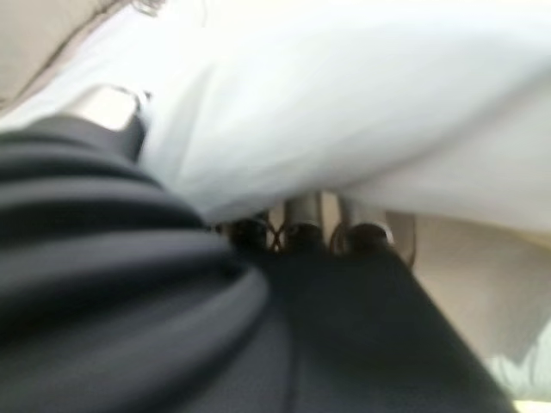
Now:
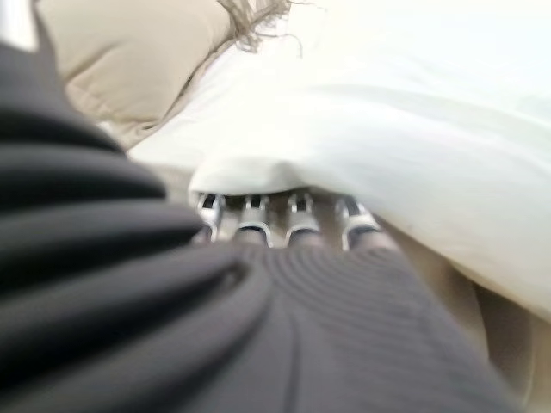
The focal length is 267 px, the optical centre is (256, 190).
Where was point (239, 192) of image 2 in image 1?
out of view
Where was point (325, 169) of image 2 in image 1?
out of view
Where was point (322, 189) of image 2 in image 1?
out of view
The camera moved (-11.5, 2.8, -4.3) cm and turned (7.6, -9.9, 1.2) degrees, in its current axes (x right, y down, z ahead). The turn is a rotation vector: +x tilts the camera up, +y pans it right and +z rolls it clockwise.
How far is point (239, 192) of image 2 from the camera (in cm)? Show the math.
Match in image 1: out of view, so can't triangulate
Estimated depth ≈ 11.6 cm
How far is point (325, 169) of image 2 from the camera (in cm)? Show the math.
Match in image 1: out of view, so can't triangulate
Estimated depth ≈ 11.9 cm
